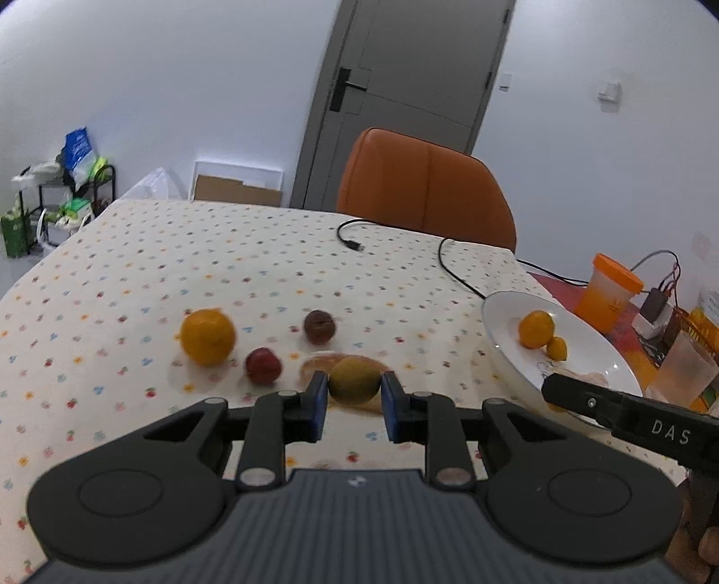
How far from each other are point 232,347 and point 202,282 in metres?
0.108

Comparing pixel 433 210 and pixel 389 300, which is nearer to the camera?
pixel 389 300

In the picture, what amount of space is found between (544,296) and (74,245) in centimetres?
65.4

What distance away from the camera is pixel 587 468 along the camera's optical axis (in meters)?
0.053

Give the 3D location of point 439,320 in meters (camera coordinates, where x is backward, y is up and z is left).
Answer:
(-0.332, -0.020, -0.084)

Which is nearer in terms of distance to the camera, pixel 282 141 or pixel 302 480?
pixel 302 480

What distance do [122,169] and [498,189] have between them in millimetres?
1746

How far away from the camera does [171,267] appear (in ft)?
0.962

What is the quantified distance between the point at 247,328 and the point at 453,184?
24.33 inches

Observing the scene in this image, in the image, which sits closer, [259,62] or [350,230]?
[350,230]

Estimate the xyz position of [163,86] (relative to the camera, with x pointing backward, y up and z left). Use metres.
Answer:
(-1.177, 1.039, 0.944)

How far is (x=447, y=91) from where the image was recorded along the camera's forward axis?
1.449 metres

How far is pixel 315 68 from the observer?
1.308 meters

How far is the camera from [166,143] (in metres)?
1.346

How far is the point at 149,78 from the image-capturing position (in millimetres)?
1130

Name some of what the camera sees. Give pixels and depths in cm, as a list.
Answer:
- yellow-green round fruit [353,382]: 13.6 cm
- dotted tablecloth [134,279]: 26.0 cm

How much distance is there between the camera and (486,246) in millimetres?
587

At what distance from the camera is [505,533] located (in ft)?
0.137
